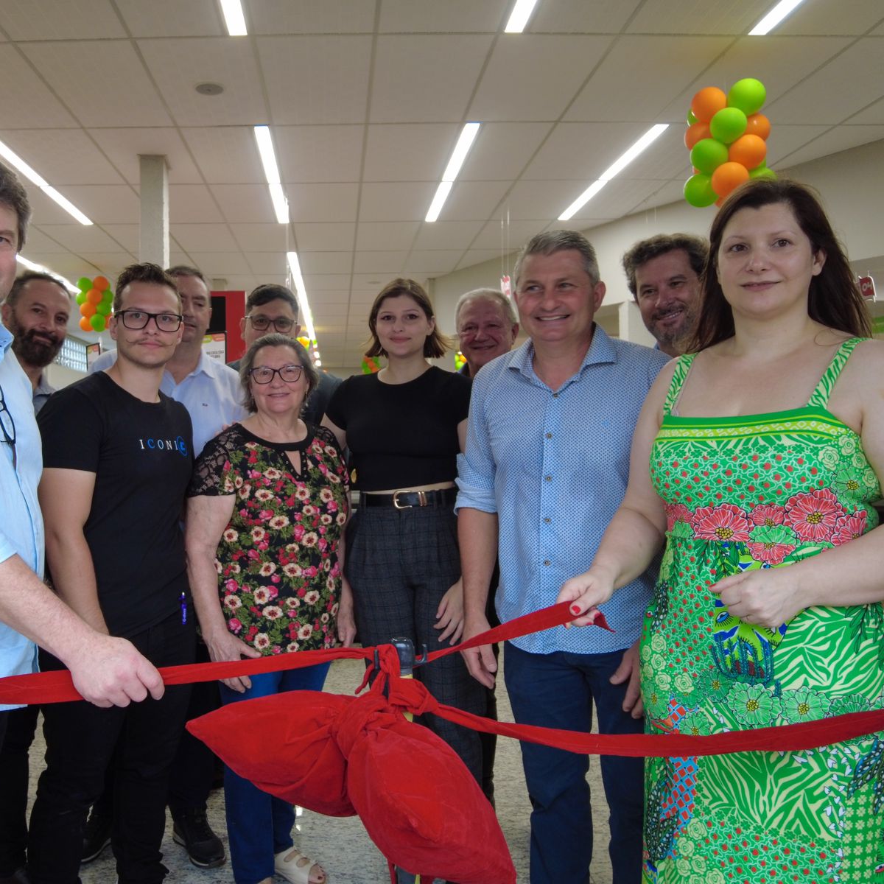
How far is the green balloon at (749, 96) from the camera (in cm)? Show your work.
Edges: (727, 97), (766, 97)
True size ≈ 24.7 cm
Size in pixels = 766 − 727 = 39 px
Focal length ≈ 770 px
Depth = focal length × true size ÷ size in pixels = 770 × 24.7 ÷ 39 = 487.7 cm
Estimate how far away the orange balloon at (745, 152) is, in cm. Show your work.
Edges: (728, 151), (766, 151)
True size ≈ 24.7 cm
Size in pixels = 766 − 728 = 38 px
Depth = focal length × true size ÷ size in pixels = 770 × 24.7 ÷ 38 = 500.5 cm
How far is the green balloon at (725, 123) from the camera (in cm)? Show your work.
Edges: (708, 126), (747, 126)
True size ≈ 24.6 cm
Size in pixels = 747 − 708 = 39 px
Depth = focal length × true size ÷ size in pixels = 770 × 24.6 ÷ 39 = 485.7 cm
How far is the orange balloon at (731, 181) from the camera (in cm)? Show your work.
Edges: (713, 190), (743, 165)
True size ≈ 25.1 cm
Size in pixels = √((743 − 713)² + (190 − 165)²) = 39 px
Depth = focal length × true size ÷ size in pixels = 770 × 25.1 ÷ 39 = 495.6 cm
